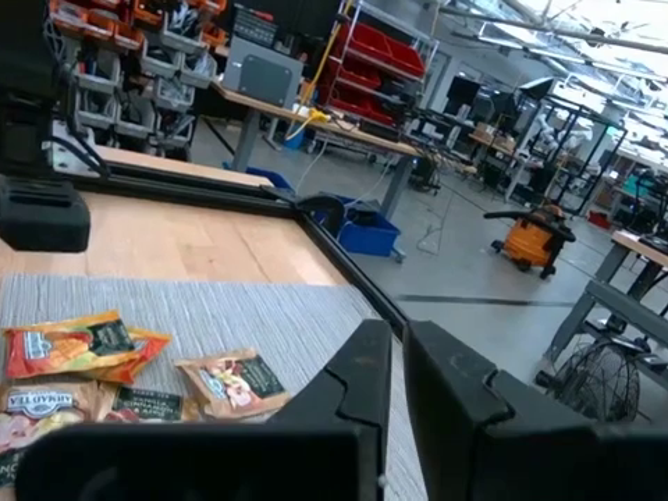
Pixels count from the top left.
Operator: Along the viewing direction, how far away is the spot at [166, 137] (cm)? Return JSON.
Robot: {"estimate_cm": 209}
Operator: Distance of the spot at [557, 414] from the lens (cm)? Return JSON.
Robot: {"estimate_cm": 6}
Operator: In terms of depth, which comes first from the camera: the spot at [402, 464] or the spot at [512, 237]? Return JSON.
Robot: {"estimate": "spot at [402, 464]"}
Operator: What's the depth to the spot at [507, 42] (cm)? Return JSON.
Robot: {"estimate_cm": 501}
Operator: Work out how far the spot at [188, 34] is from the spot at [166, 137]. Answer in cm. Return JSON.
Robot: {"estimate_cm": 46}
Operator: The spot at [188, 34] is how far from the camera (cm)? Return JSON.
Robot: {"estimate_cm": 195}
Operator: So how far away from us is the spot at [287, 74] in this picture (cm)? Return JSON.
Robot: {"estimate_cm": 223}
